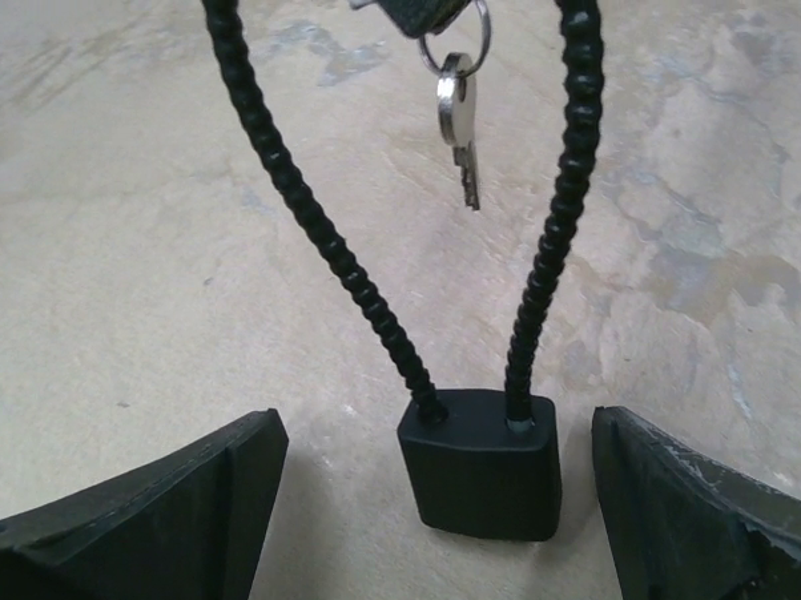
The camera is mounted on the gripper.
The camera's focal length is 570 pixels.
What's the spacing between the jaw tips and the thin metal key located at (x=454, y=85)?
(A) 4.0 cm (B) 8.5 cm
B
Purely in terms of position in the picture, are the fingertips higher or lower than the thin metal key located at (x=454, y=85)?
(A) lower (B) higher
A
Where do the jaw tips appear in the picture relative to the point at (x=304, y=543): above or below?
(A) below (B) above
B
